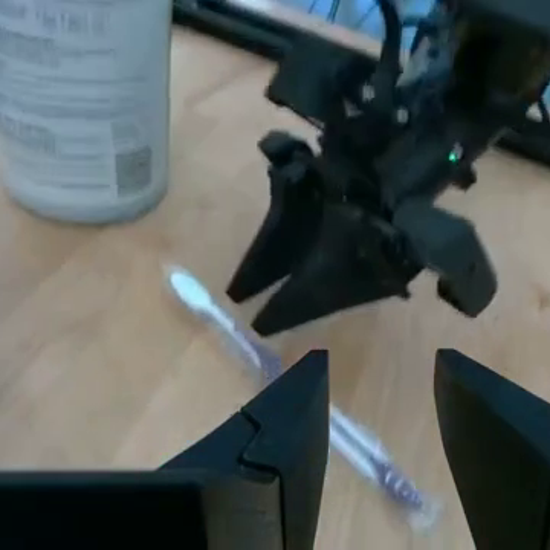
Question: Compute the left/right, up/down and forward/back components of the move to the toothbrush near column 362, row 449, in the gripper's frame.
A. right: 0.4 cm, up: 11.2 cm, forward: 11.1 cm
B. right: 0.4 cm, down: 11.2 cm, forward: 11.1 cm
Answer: B.

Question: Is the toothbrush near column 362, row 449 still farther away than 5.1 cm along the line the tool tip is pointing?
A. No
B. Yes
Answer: B.

